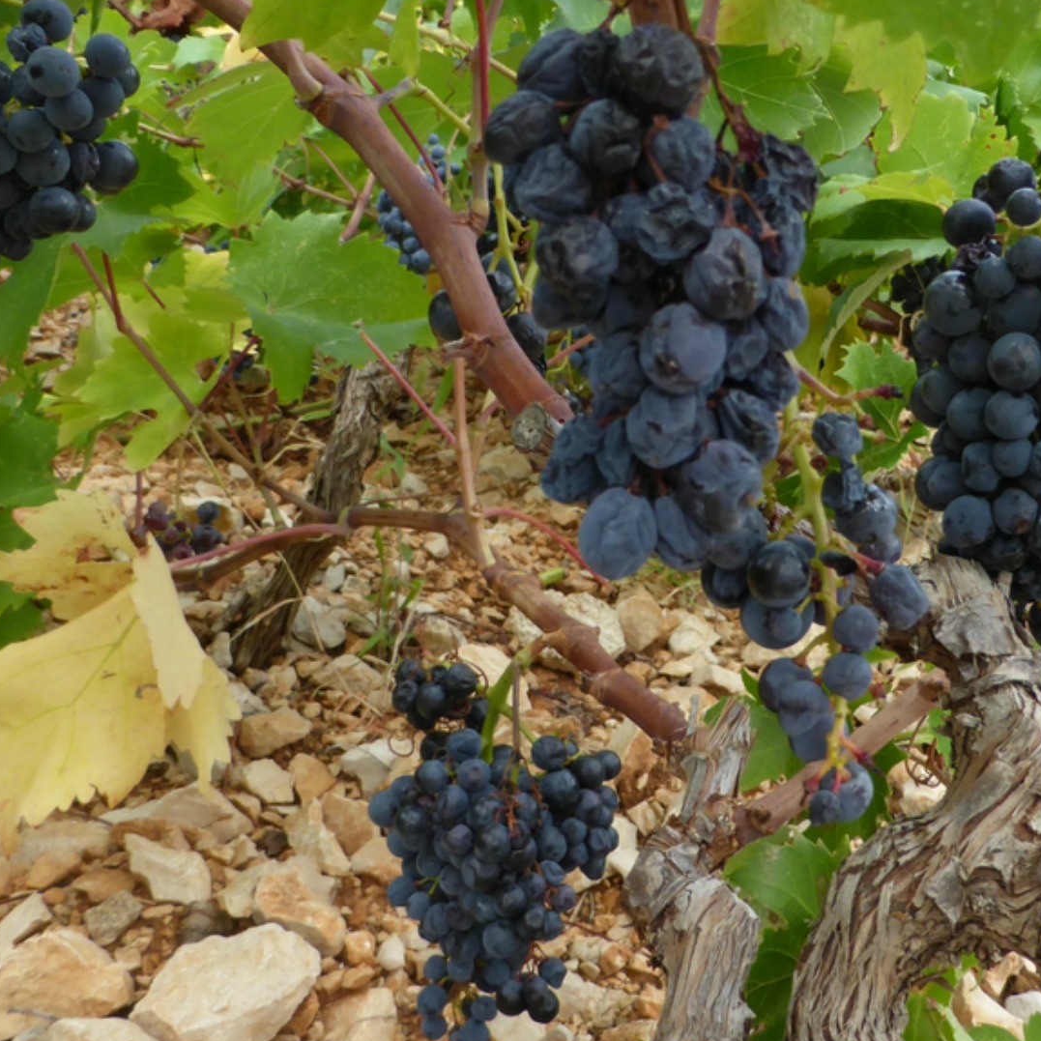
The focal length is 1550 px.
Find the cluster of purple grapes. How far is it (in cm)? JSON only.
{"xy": [689, 350], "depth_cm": 38.5}
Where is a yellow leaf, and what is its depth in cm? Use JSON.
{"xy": [89, 676], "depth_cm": 61.7}
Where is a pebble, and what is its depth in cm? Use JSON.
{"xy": [226, 997], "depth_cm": 69.7}
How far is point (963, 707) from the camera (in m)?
0.543
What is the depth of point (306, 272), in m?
0.725
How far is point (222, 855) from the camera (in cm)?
79.6
